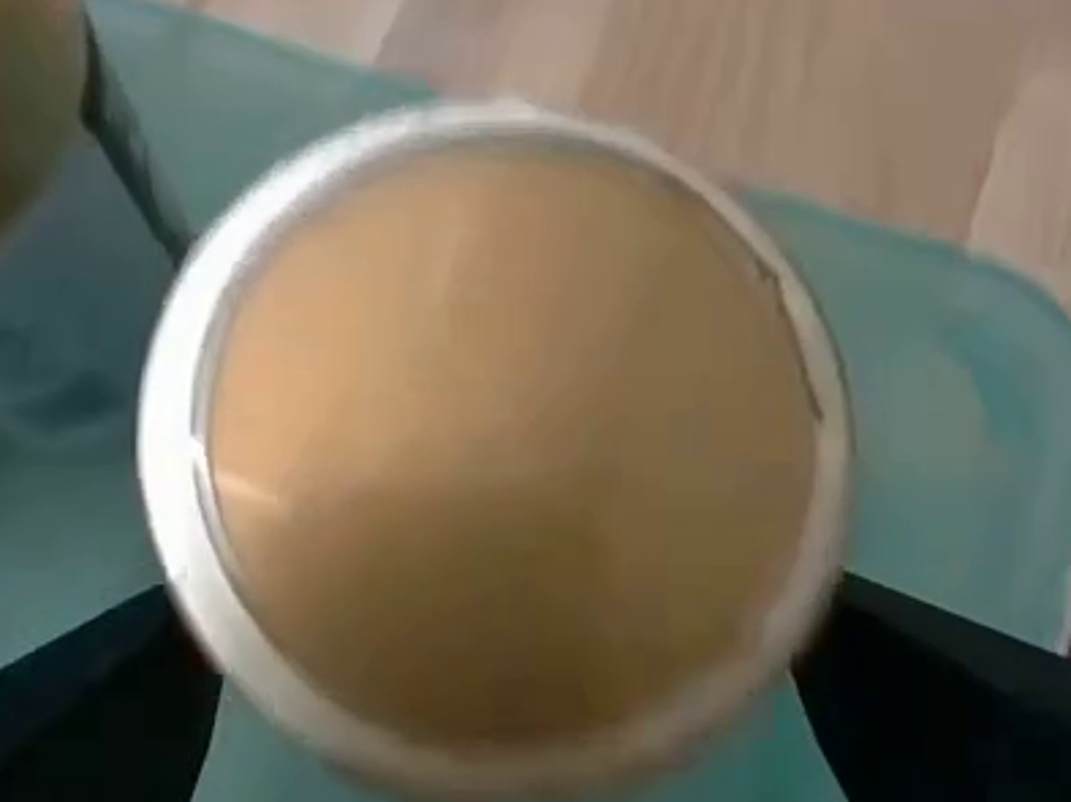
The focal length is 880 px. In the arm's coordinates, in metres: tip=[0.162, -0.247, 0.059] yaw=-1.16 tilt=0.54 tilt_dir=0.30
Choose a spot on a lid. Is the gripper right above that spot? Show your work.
Lid: at (501, 460)
Going straight down, the gripper lands at: (494, 608)
Offset right in the picture ≈ -0.005 m
Offset up in the picture ≈ 0.012 m
Picture right, in the arm's axes = (cos(yaw), sin(yaw)) = (cos(-1.16), sin(-1.16)) = (0.399, -0.917)
Picture up, in the arm's axes = (-sin(yaw), cos(yaw)) = (0.917, 0.399)
Move = offset right * picture right + offset up * picture up = -0.005 * (0.399, -0.917) + 0.012 * (0.917, 0.399) = (0.009, 0.009) m
Goal = tip + move = (0.162, -0.247) + (0.009, 0.009) = (0.171, -0.238) m
Length of the move = sqrt(0.009^2 + 0.009^2) = 0.013 m
Lined up (within 0.02 m)? 0.013 < 0.02, so yes
